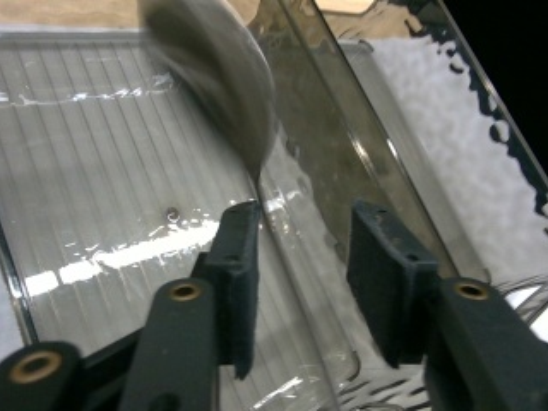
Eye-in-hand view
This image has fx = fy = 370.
How far is the surface at (x=74, y=214) to the ribbed bin floor at pixel (x=81, y=172) (centimeters)? Digits only.
2.4

how far is the surface at (x=153, y=365) from the surface at (x=427, y=286) in real life
(in centimeters) Digits only.
5.2

I want to know how far the surface at (x=153, y=365) is from the camera. (in centimeters) Digits only.
5.0

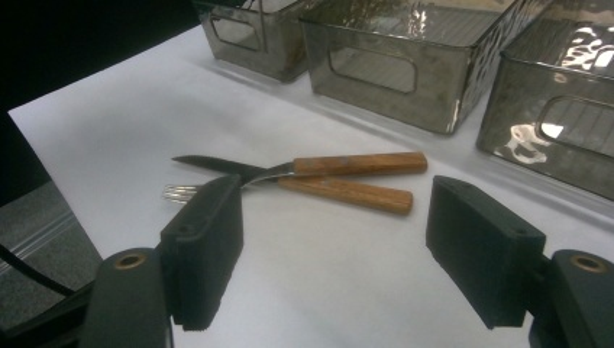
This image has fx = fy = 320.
How far is the knife at pixel (x=354, y=164) to the surface at (x=522, y=203) (centimeters)? Digits only.
11.3

how far is the surface at (x=429, y=254) from the surface at (x=556, y=145) in real life
(in centimeters) Digits only.
10.6

I want to know how far the knife at pixel (x=354, y=164) is from the camera. (in centimeters) Digits only.
23.1

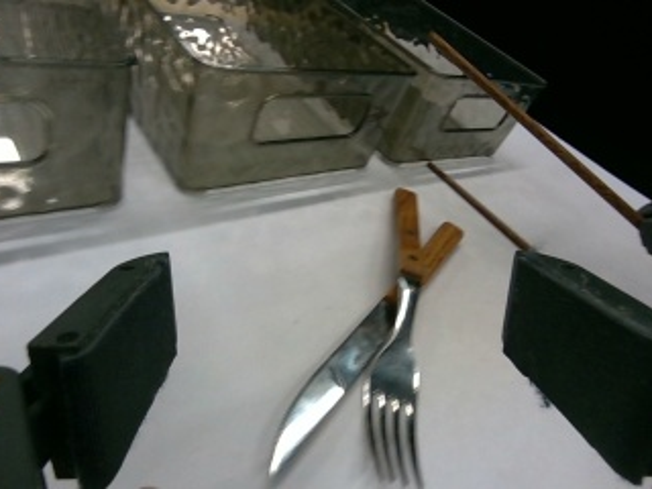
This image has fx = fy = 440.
How far is the wooden-handled knife at pixel (x=333, y=386) to the surface at (x=475, y=320) (centimeters)? Digits only.
10.7

how far is the surface at (x=453, y=430) from the surface at (x=249, y=418) in real life
(in centimeters) Digits only.
9.1

I want to know how far the wooden-handled knife at pixel (x=333, y=386) is from the camera. (in centimeters) Digits only.
18.7

